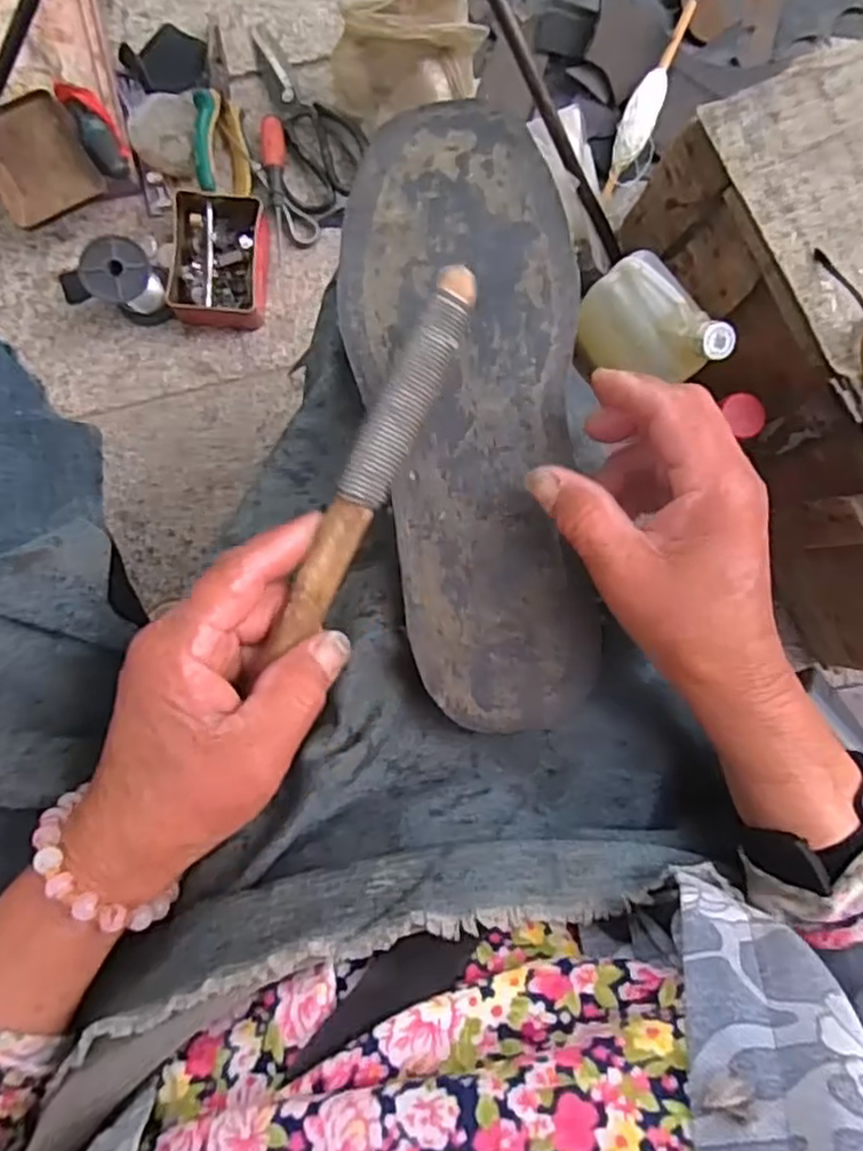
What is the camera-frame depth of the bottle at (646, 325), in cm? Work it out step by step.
Edges: (591, 286), (691, 379)
Physical size parallel to the image plane ≈ 11.8 cm
Apparent size = sqrt((691 - 591)^2 + (379 - 286)^2) = 137 px
Focal length ≈ 740 px
Depth = focal length * physical size / apparent size = 740 * 11.8 / 137 = 63.7 cm
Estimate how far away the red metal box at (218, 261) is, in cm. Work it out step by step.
Edges: (218, 194), (218, 330)
Physical size parallel to the image plane ≈ 12.9 cm
Apparent size = 330 - 194 = 136 px
Depth = focal length * physical size / apparent size = 740 * 12.9 / 136 = 70.2 cm
